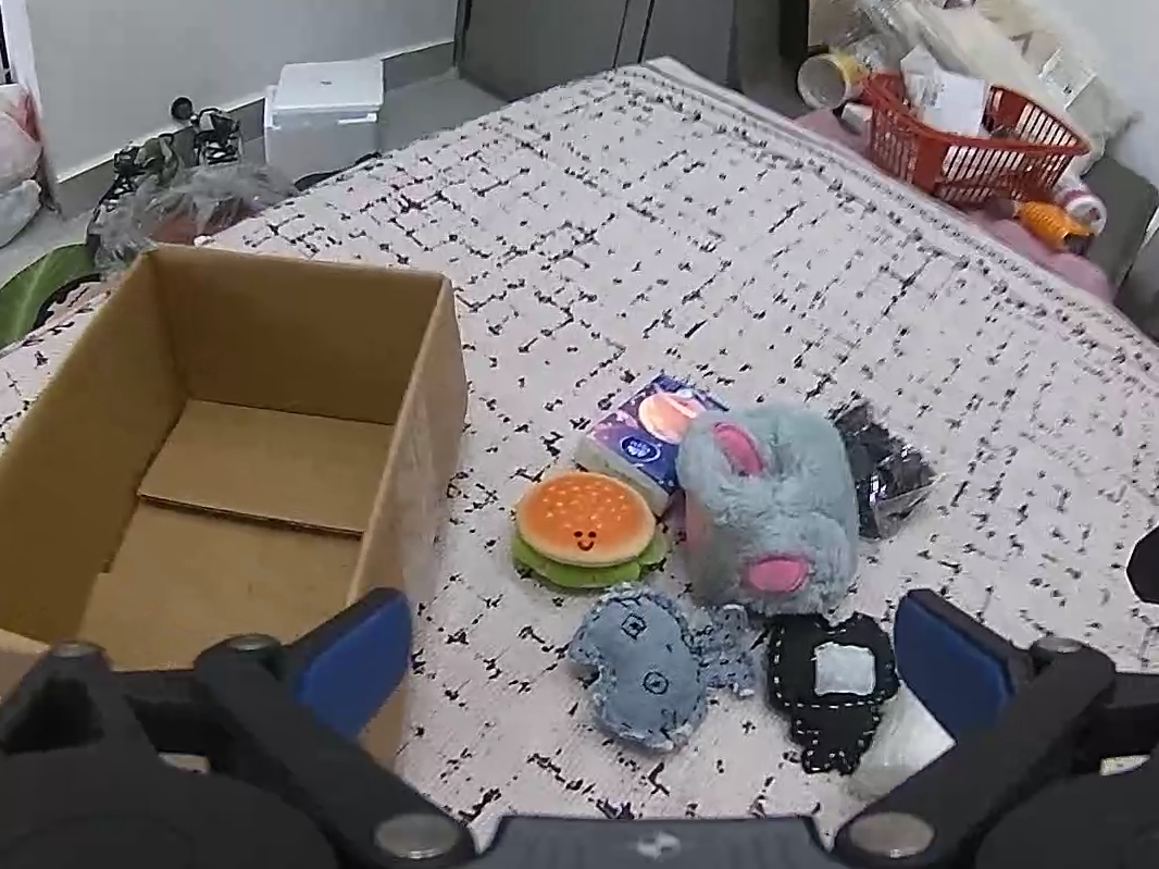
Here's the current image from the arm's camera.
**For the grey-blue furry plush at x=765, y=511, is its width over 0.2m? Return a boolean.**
False

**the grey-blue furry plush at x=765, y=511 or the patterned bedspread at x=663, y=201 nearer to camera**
That would be the grey-blue furry plush.

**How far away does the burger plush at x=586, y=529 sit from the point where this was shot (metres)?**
About 0.328m from the camera.

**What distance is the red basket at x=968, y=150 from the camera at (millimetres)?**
I'd estimate 631mm.

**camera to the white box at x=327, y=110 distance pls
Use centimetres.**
Approximately 118.9cm.

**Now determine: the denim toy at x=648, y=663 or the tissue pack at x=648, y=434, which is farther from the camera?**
The tissue pack is deeper.

